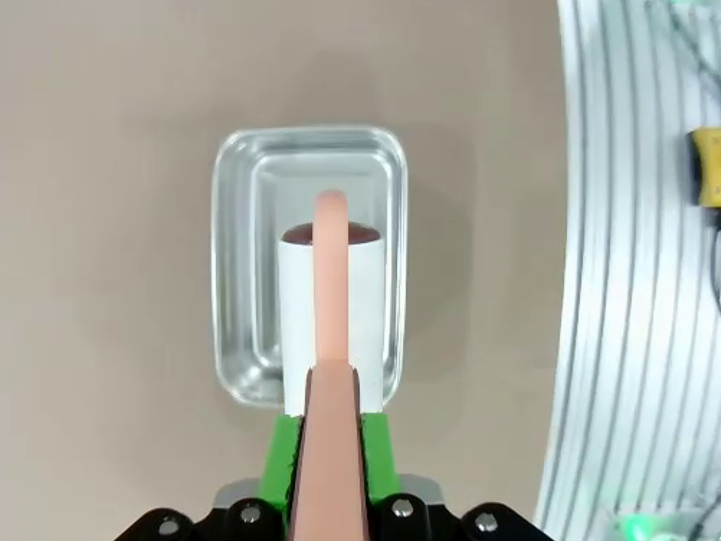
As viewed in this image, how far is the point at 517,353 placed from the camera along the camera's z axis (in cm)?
37.8

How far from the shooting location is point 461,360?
1.258 feet

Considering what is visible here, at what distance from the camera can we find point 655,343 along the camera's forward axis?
50.3cm

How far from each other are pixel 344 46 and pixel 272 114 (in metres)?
0.07

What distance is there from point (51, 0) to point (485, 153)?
0.42 metres

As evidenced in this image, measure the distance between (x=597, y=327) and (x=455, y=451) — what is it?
226 mm

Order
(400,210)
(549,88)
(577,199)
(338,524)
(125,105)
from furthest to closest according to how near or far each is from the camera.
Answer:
(577,199) > (125,105) > (549,88) > (400,210) > (338,524)

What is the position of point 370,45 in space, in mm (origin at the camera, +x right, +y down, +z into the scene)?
(9, -170, 370)

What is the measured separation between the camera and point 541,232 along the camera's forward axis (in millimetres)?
368

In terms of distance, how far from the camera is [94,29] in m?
0.39

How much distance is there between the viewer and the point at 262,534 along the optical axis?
95mm

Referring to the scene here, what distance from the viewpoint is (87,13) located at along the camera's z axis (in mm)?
390

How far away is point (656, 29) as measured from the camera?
0.47 meters

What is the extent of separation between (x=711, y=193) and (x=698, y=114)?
10.4cm

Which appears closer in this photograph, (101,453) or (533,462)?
(533,462)

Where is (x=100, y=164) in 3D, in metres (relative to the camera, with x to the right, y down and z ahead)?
(-0.219, -0.093, 0.400)

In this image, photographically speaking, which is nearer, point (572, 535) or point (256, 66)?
point (256, 66)

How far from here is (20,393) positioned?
0.43 metres

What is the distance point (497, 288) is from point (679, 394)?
1.036 feet

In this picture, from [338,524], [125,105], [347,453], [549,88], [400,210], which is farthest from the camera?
[125,105]

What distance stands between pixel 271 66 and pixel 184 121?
81 millimetres

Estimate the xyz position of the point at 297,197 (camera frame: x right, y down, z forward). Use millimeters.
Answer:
(-46, -54, 380)

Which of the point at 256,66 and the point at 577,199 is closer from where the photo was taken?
the point at 256,66
